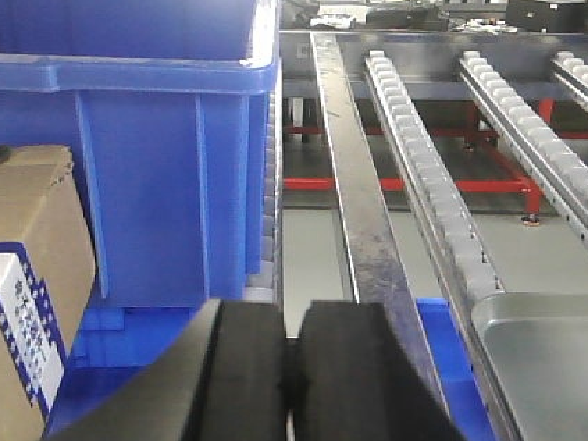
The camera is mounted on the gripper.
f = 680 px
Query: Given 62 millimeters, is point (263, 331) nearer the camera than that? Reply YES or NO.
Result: NO
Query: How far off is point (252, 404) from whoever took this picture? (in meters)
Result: The depth is 0.090 meters.
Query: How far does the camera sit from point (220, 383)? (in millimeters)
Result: I'd estimate 94 millimeters.
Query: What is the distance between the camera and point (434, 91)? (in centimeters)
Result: I'd estimate 109.9 centimeters.
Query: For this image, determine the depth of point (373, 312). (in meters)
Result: I'd say 0.113 meters.
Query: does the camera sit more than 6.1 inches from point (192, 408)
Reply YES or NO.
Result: NO
